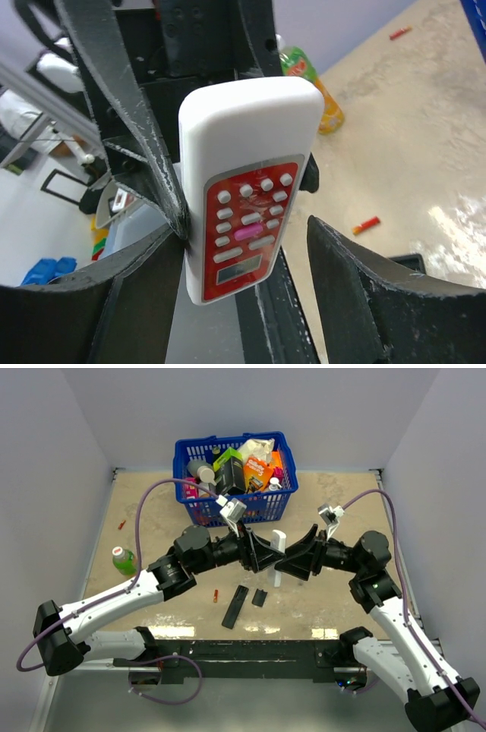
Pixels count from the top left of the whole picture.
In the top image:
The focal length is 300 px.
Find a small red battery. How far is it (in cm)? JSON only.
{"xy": [366, 225], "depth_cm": 44.7}
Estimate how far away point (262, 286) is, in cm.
50.7
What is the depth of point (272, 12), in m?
0.159
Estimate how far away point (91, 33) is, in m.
0.128
